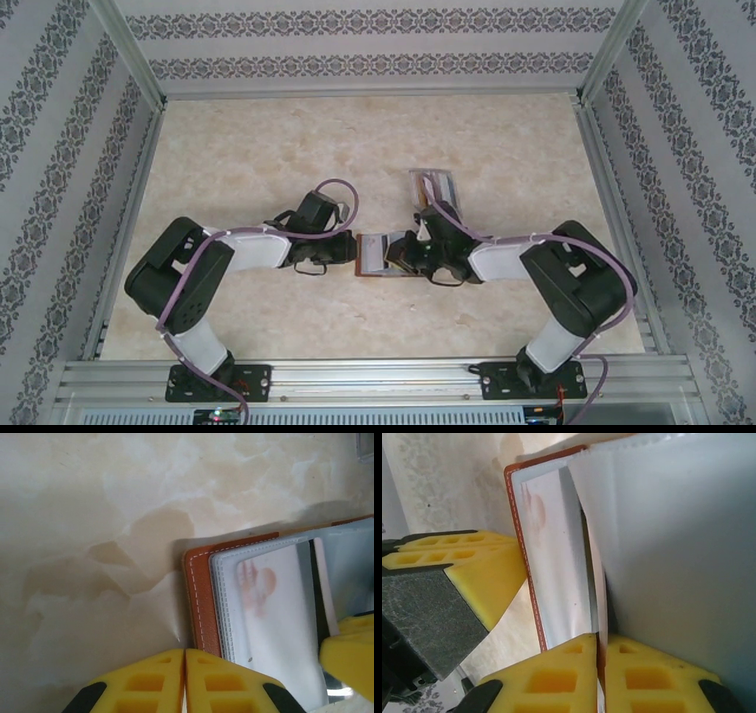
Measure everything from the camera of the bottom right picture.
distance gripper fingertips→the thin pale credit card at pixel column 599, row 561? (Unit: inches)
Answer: 1.1 in
